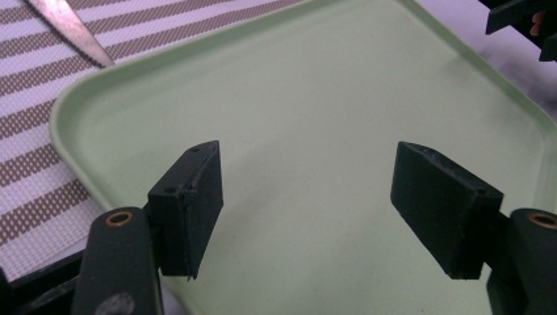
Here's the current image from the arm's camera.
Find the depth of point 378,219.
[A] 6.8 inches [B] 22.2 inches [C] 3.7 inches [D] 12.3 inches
[A]
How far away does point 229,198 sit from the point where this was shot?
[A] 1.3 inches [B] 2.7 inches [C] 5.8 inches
[C]
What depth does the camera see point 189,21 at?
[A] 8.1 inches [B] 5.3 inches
[A]
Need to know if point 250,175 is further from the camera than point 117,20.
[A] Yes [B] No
[B]
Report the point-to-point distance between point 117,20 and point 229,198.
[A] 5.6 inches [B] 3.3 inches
[A]
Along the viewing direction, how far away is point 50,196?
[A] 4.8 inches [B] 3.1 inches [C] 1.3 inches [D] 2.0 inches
[A]
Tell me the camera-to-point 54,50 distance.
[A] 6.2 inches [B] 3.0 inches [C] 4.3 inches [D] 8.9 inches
[A]
